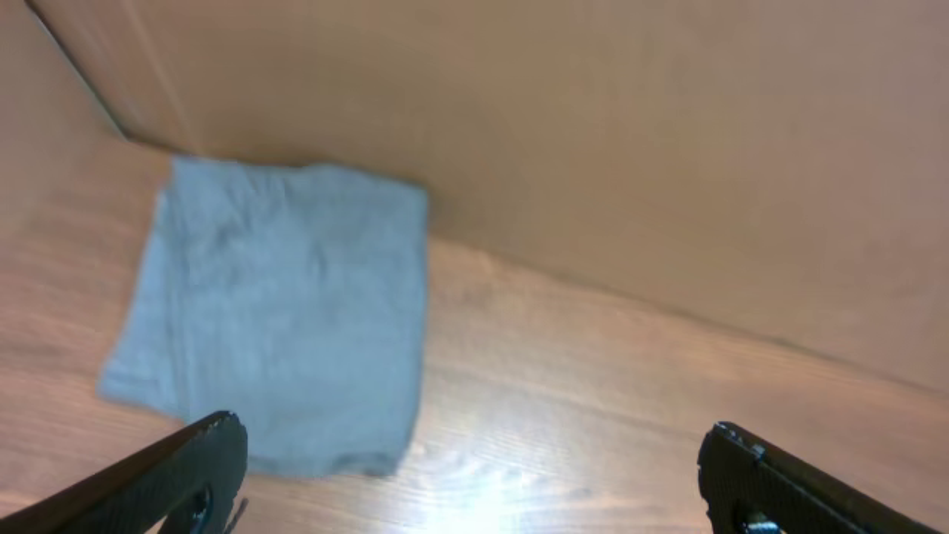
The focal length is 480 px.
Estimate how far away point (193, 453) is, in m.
0.078
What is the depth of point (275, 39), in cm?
40.4
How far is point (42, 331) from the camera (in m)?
0.463
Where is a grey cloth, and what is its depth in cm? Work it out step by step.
Location: (275, 333)
Opposite edges: (139, 273), (420, 353)
Span in pixels = √((420 − 139)² + (353 − 273)²) = 292 px
Real span ≈ 28.0 cm
Depth = focal length × real span / span in pixels = 480 × 28.0 / 292 = 46.0 cm
